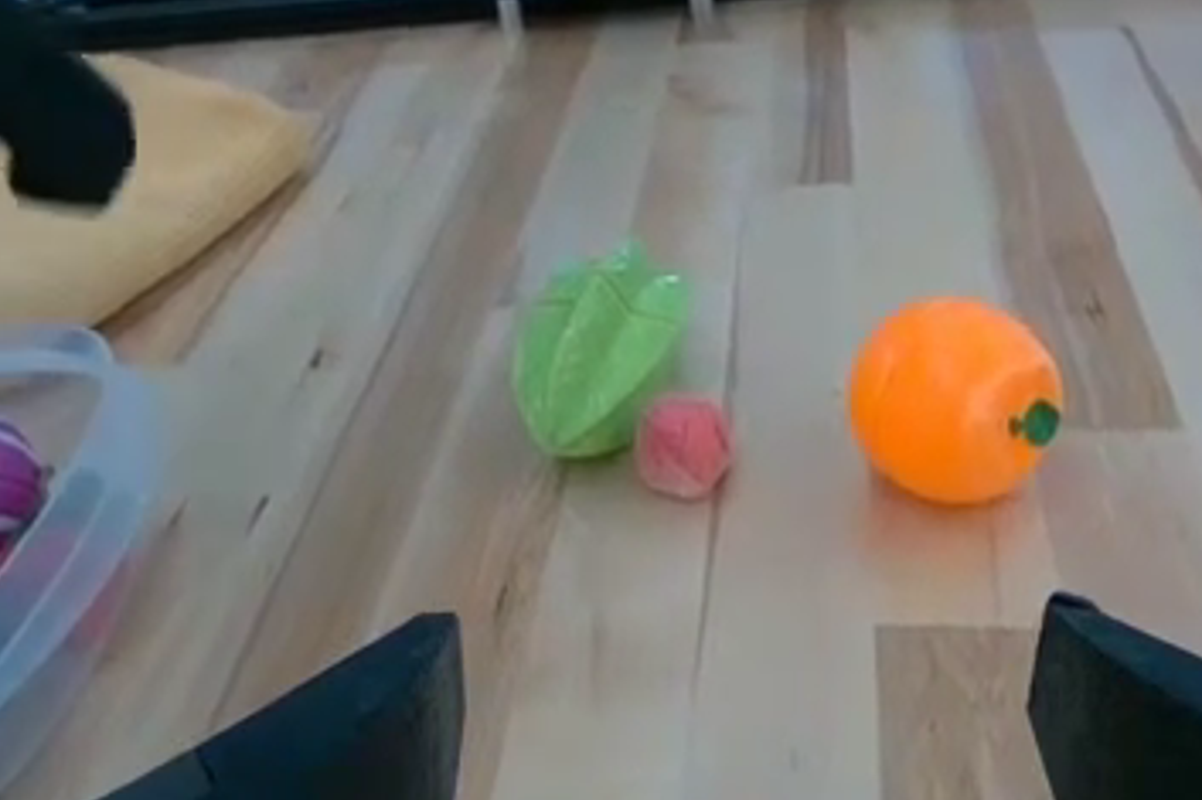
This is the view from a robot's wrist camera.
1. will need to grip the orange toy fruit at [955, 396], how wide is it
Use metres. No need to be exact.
~0.05 metres
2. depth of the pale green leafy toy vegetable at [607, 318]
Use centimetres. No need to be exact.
~33 centimetres
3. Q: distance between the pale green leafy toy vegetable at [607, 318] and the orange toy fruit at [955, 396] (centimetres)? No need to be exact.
~11 centimetres
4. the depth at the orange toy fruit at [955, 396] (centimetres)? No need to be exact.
~28 centimetres
